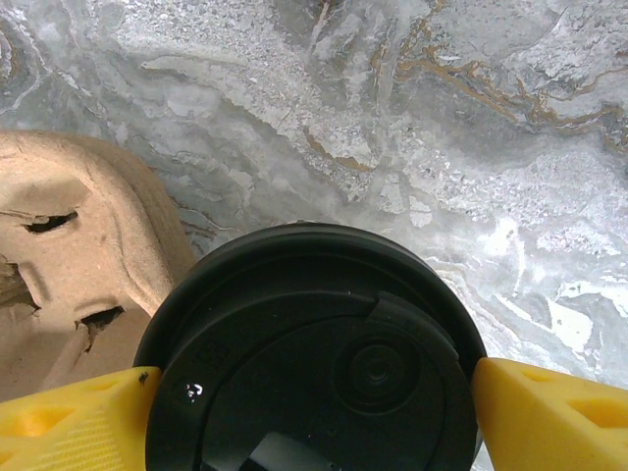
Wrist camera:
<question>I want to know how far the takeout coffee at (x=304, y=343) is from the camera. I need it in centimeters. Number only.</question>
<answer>7.9</answer>
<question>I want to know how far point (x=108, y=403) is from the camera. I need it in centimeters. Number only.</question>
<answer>7.2</answer>
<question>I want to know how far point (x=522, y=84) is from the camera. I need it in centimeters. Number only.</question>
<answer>18.8</answer>
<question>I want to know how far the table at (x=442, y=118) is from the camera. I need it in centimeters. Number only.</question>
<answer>18.9</answer>
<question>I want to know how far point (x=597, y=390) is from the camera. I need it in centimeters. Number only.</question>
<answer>7.3</answer>
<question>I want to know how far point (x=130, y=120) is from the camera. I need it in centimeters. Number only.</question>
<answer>18.2</answer>
